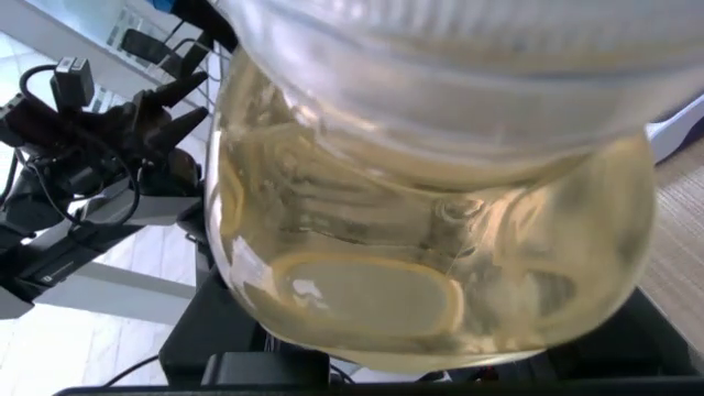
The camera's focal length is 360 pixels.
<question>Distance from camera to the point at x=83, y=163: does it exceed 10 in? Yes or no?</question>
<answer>yes</answer>
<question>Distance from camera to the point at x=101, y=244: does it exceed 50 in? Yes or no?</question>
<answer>no</answer>
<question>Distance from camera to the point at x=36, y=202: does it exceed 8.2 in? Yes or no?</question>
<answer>yes</answer>
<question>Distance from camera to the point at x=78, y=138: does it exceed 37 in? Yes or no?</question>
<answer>no</answer>
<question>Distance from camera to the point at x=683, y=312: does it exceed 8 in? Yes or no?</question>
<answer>yes</answer>
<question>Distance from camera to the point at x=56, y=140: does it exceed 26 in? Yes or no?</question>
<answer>no</answer>
